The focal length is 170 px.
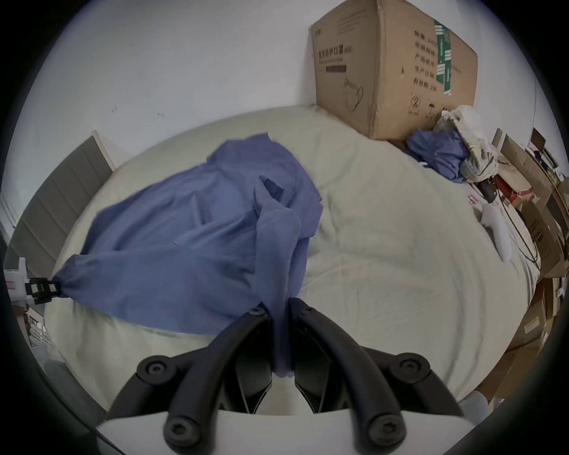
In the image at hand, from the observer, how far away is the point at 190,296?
16.7 cm

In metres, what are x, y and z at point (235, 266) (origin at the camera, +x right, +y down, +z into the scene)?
(-0.057, 0.045, 0.186)

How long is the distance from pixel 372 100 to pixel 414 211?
13.83 inches

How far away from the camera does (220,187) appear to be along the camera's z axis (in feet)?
0.948

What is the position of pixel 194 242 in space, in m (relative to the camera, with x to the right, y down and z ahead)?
(-0.127, 0.020, 0.215)

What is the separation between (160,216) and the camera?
0.268 metres

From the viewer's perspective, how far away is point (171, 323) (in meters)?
0.146

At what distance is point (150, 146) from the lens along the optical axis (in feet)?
2.629

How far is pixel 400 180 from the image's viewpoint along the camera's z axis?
274 millimetres

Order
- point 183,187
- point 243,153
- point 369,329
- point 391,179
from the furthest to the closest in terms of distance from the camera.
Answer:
point 243,153 > point 183,187 > point 391,179 > point 369,329

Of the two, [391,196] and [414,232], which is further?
[391,196]

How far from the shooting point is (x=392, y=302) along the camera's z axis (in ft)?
0.487

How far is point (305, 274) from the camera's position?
183mm

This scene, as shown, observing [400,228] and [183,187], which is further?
[183,187]

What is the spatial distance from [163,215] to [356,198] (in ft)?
1.142

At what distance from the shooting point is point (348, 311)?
0.497 feet

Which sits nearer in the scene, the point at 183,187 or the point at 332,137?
the point at 183,187

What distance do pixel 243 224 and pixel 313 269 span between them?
109 mm

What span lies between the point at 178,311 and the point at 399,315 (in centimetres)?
24.7

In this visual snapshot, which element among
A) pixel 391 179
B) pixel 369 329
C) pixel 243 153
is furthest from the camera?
pixel 243 153

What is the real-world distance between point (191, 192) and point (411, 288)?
0.380 metres

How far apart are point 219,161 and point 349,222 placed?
31.2 centimetres

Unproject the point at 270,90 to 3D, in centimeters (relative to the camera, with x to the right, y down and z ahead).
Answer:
(-7.7, -76.0, 72.9)
